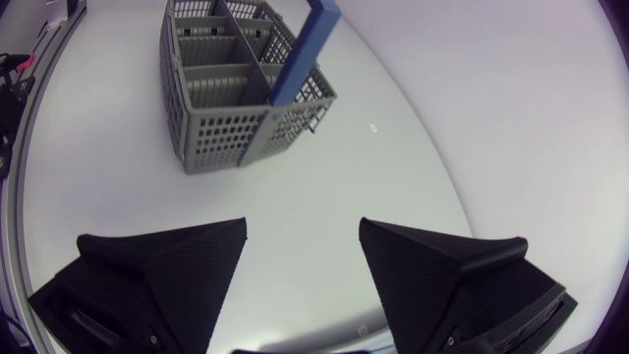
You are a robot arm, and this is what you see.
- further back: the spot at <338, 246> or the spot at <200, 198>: the spot at <338, 246>
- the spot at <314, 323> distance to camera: 21.6 cm
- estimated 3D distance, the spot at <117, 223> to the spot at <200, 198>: 10.3 cm
